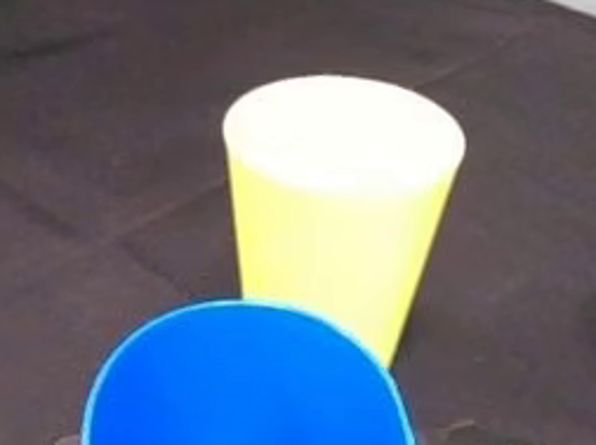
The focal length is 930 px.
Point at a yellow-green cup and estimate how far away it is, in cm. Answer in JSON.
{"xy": [342, 161], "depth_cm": 27.9}
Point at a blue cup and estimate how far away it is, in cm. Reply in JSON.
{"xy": [248, 432], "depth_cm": 18.4}
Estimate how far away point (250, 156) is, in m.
0.236
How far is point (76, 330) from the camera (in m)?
0.303
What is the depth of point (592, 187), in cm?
37.6
